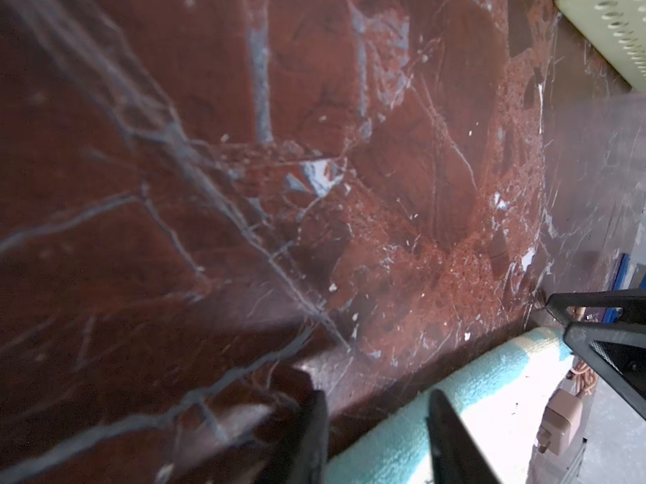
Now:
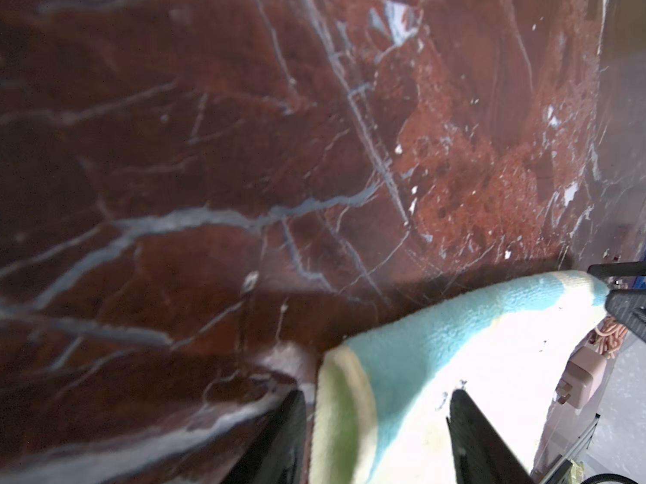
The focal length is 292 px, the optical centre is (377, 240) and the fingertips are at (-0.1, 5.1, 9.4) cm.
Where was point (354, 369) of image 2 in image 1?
out of view
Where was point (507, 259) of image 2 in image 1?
[468, 340]
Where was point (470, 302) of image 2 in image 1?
[425, 410]
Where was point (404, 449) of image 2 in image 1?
out of view
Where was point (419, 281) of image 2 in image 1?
[370, 397]
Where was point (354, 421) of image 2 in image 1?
out of view
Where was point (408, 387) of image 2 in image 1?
out of view
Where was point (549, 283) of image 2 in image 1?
[512, 357]
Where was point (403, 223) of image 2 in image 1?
[345, 351]
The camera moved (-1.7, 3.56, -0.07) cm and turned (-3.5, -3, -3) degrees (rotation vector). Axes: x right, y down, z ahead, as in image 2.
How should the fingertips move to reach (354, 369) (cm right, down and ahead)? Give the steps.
Match in image 1: out of view, so can't triangulate
Depth ~ 8.8 cm
Right of the camera ~ -0.7 cm
Down from the camera ~ 3.6 cm
Offset = (right, down, depth) - fingertips = (-0.7, 3.6, 8.8) - (-0.1, 5.1, 9.4) = (-0.6, -1.5, -0.6) cm
Between the fingers? maybe
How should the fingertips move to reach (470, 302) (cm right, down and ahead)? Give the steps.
Match in image 1: (425, 410)
Lens distortion: small
Corrected for the turn = (425, 410) rotated by (3.5, 3, 3) degrees = (431, 391)
Parallax in y = 391 - 302 = 89 px
Pixels from centre = 391 - 240 = 151 px
Depth = (focal length * move down - pixels from centre * move ahead) / parallax = (292 * 3.56 - 151 * (-0.07)) / 89 = (1039.52 - (-10.57)) / 89 = 1050.09 / 89 = 11.8 cm
Right of the camera ~ 3.8 cm
Down from the camera ~ 2.3 cm
Offset = (right, down, depth) - fingertips = (3.8, 2.3, 11.8) - (-0.1, 5.1, 9.4) = (3.9, -2.8, 2.4) cm
Between the fingers? no
